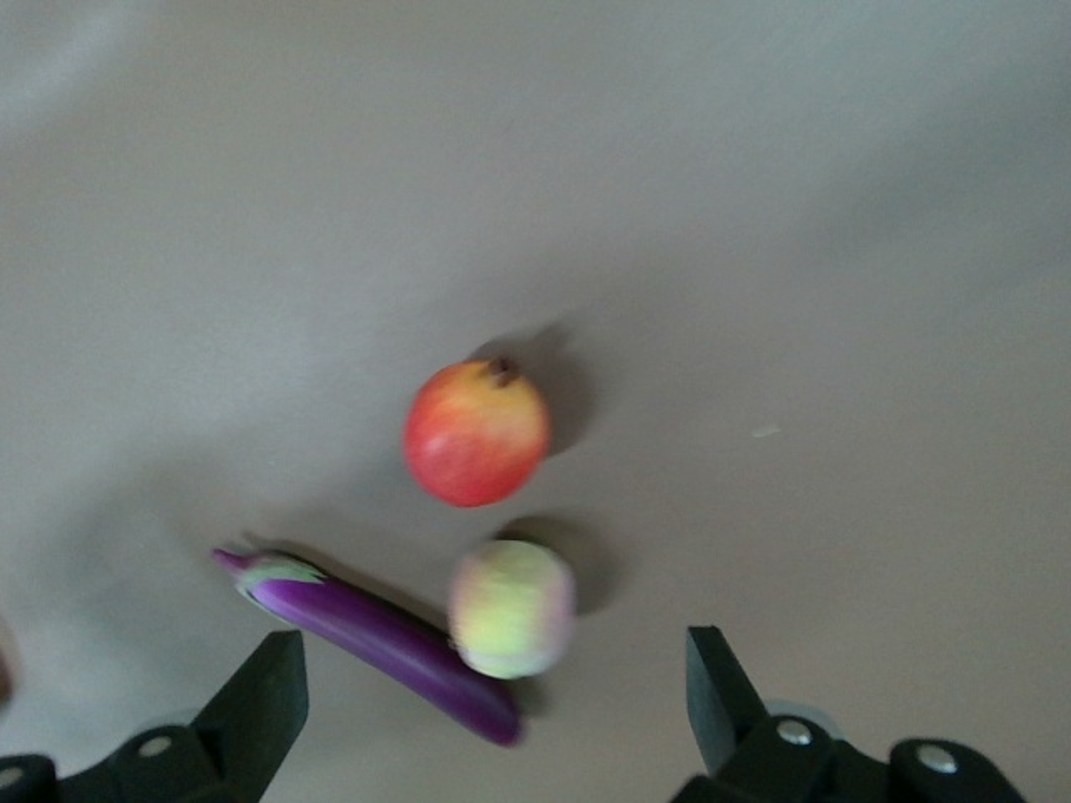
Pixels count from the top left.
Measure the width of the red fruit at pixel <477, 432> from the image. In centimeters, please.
8.2 cm

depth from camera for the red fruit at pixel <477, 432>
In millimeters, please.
333 mm

